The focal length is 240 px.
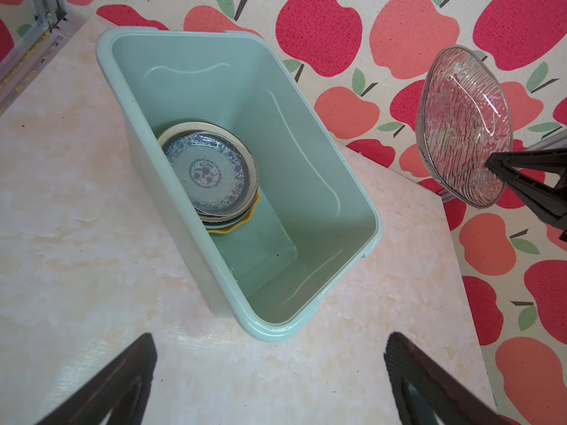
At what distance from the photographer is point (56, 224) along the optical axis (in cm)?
31.5

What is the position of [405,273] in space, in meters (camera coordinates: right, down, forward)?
(0.315, 0.148, 0.639)

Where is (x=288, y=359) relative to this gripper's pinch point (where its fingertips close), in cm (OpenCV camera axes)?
(1.2, 18.3, 31.1)

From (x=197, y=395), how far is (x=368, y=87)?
2.222 ft

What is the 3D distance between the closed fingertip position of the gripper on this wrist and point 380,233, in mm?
285

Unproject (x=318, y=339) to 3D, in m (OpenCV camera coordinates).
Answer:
(0.062, 0.218, 0.446)

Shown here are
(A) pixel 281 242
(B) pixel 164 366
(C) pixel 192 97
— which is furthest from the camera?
(A) pixel 281 242

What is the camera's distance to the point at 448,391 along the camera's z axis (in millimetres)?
67

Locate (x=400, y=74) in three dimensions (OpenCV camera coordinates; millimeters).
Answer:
(274, -304, 570)

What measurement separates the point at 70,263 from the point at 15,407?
14.6cm

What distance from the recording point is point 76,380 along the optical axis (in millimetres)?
273

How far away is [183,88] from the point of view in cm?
35.7

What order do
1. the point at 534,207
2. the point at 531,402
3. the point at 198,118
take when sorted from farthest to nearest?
the point at 531,402, the point at 198,118, the point at 534,207

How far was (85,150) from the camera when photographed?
0.365 metres

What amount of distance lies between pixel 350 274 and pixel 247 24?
0.547 metres

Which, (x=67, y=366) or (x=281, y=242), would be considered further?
(x=281, y=242)

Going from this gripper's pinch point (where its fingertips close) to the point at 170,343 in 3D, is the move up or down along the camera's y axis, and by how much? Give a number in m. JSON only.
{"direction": "down", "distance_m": 0.125}

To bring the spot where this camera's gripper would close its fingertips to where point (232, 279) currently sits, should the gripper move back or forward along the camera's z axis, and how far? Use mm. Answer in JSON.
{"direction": "forward", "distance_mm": 119}

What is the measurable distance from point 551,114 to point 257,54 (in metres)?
0.777

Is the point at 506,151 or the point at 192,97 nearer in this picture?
the point at 506,151

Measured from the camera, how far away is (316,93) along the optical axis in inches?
24.07

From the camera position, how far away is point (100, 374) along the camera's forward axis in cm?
6.9

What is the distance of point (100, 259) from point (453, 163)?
459mm

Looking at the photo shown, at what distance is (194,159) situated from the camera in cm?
40.1

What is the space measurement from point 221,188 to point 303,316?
25.1 centimetres

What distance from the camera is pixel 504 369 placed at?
0.678 meters
